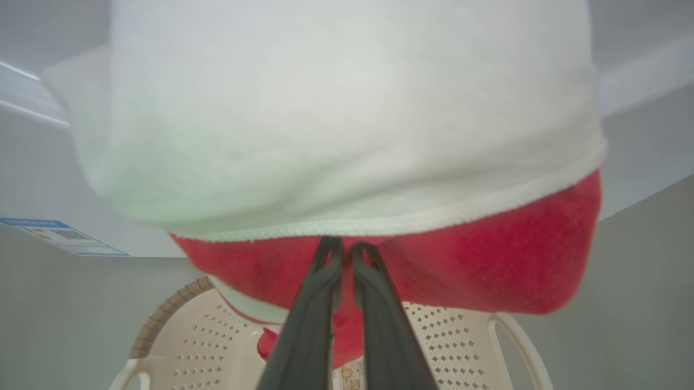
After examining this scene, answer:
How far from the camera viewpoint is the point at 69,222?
25.2 cm

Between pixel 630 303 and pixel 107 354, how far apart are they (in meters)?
0.762

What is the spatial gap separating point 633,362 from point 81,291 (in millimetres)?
789

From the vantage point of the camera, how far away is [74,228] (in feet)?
0.874

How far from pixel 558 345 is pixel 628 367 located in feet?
0.392

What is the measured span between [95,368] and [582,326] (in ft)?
2.163

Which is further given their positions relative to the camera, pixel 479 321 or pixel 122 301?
pixel 122 301

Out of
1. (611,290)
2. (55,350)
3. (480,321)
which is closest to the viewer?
(480,321)

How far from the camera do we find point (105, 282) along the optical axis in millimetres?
342

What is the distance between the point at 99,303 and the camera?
1.081 ft

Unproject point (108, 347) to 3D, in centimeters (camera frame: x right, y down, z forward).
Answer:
(-28.6, 19.0, 30.9)

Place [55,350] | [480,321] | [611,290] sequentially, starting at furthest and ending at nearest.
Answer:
[611,290] > [55,350] > [480,321]

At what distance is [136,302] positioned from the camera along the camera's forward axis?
1.101ft

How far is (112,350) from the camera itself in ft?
1.012

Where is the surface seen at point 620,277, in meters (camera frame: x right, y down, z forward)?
(0.471, 0.146, 0.427)

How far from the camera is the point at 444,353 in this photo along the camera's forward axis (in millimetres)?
243

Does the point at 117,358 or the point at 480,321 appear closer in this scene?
the point at 480,321

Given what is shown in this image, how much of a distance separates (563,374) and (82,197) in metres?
0.591

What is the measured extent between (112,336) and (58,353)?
0.213ft

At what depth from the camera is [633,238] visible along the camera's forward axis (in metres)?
0.468

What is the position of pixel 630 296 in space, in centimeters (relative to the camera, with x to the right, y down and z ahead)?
(47.7, 17.4, 41.4)

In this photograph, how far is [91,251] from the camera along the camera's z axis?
339 mm
